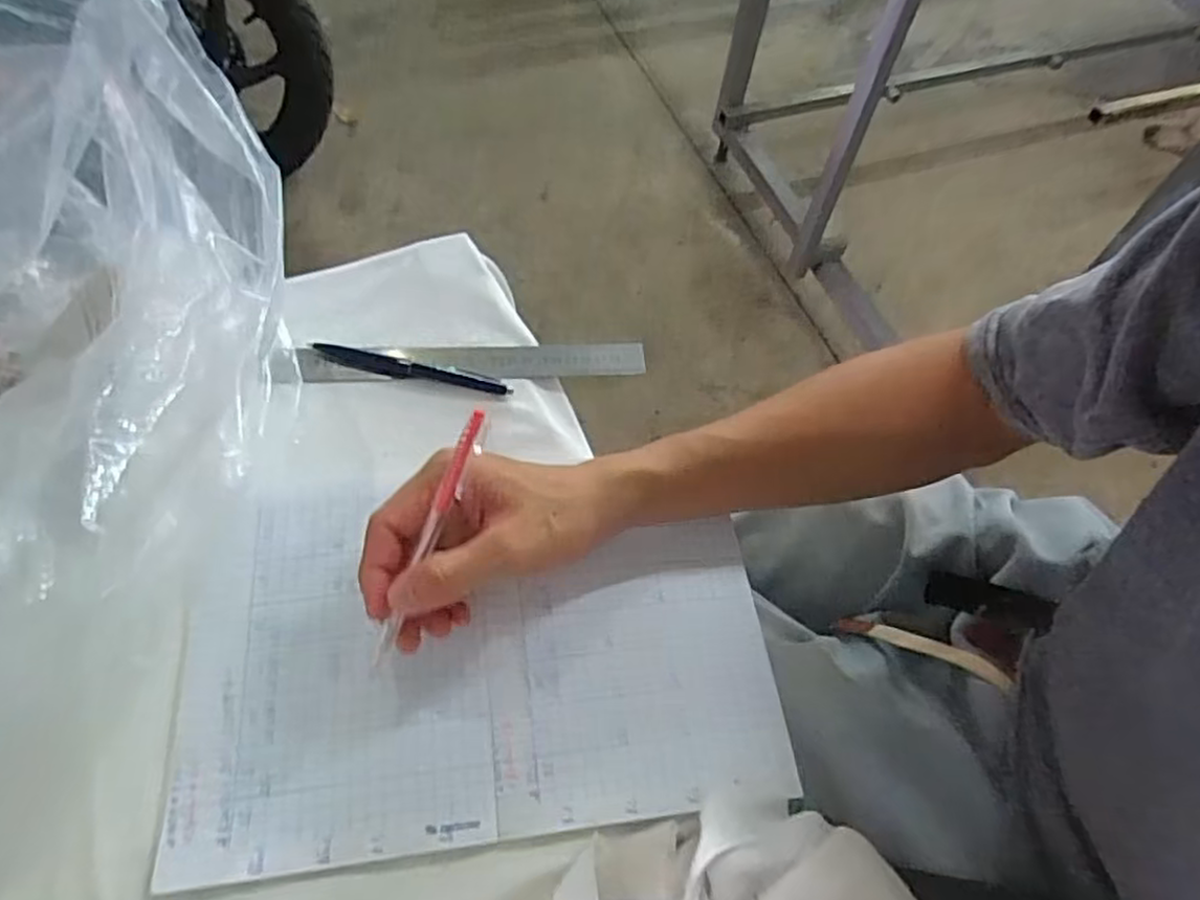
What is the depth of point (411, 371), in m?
0.476
